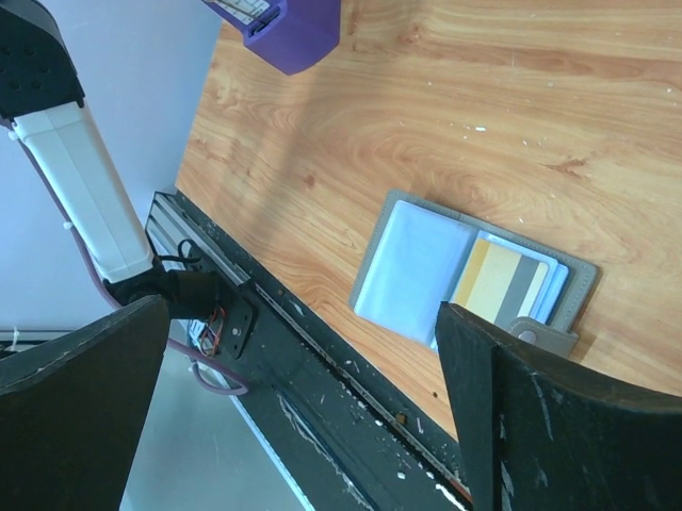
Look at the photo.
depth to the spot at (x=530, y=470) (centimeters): 8.4
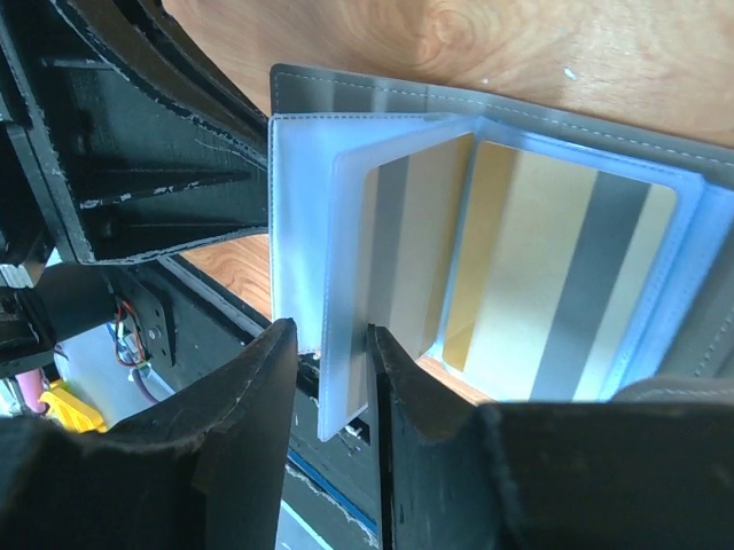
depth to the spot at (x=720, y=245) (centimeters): 11.7
